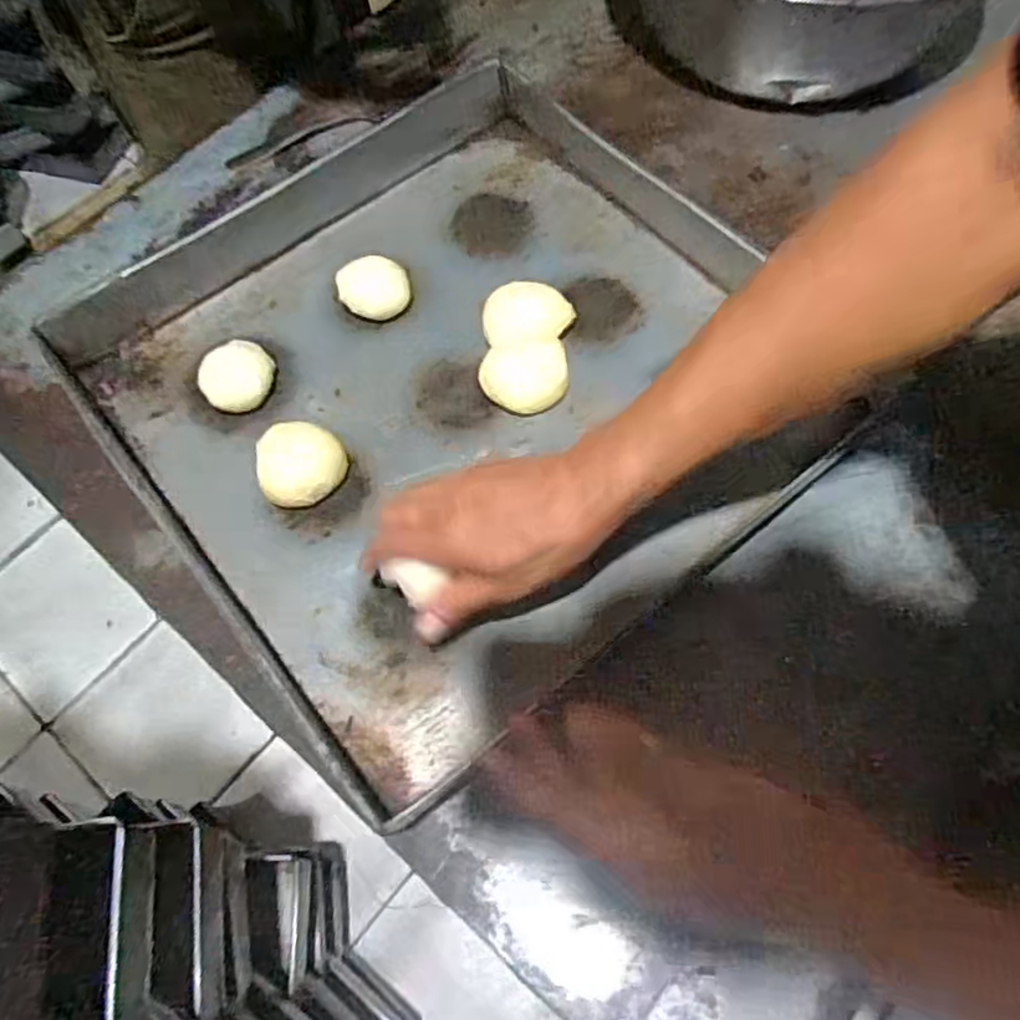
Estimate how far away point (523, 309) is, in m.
0.583
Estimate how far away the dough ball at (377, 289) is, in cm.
60.2
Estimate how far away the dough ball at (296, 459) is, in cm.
54.0
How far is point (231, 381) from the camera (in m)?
0.566
